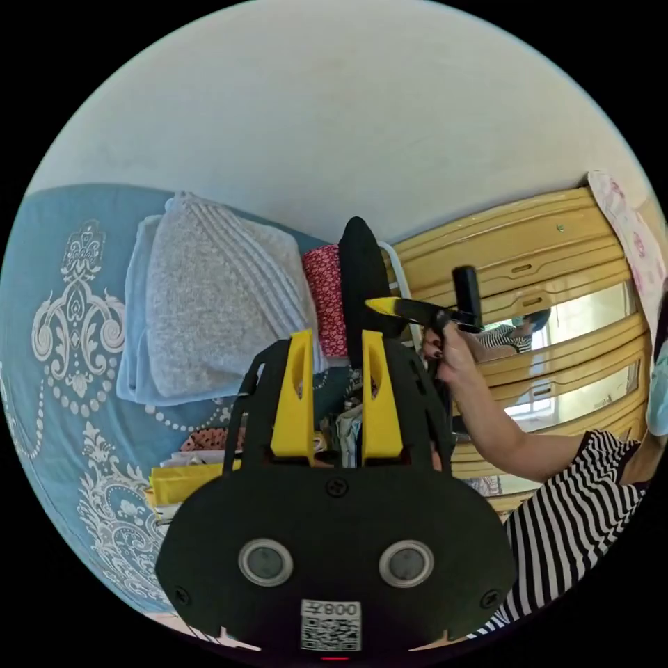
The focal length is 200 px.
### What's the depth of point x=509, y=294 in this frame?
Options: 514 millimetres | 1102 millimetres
514 millimetres

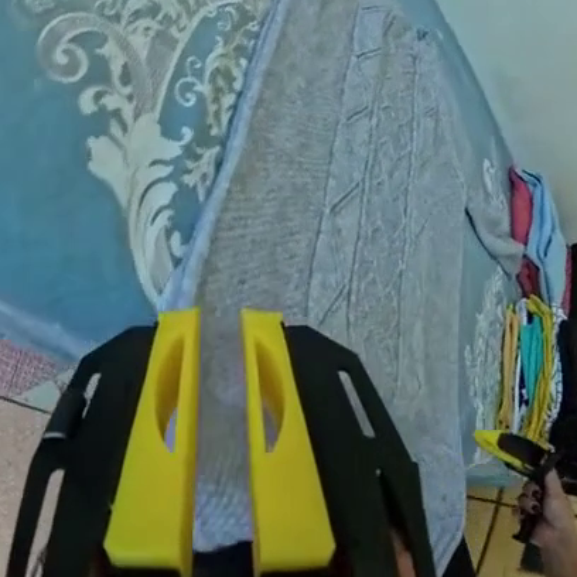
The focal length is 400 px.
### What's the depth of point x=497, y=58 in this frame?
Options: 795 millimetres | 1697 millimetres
795 millimetres

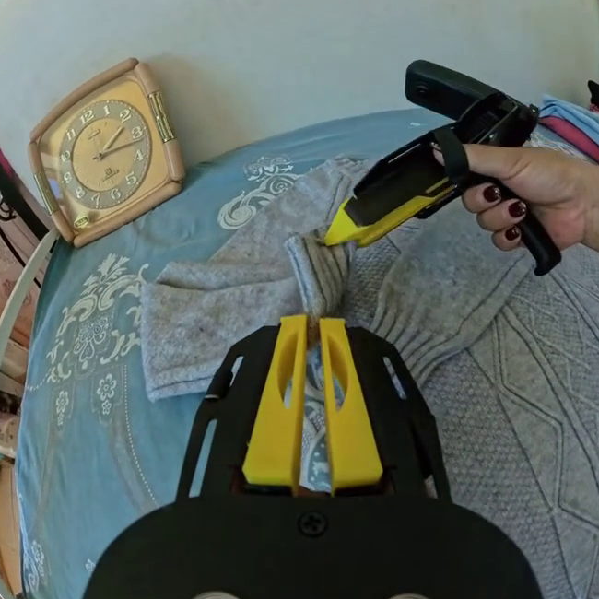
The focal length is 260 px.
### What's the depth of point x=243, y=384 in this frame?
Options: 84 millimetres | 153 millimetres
84 millimetres

